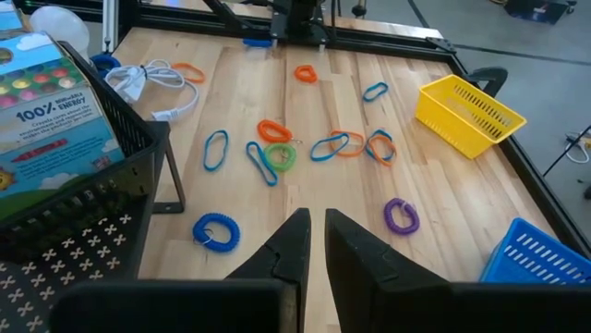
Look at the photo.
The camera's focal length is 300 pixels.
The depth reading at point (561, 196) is 1.63 m.
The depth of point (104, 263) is 0.19 m.
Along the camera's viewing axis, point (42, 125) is 0.14 m out.
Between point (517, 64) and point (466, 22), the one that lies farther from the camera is point (466, 22).
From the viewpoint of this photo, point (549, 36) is 3.19 m away.
